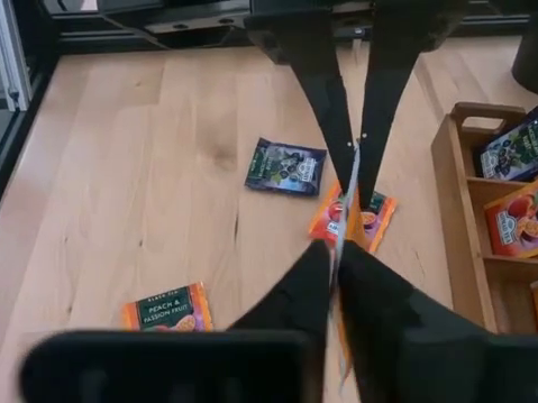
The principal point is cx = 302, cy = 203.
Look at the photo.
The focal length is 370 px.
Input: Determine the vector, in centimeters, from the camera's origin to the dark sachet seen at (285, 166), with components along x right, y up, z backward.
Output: (-1.6, 3.5, -38.3)
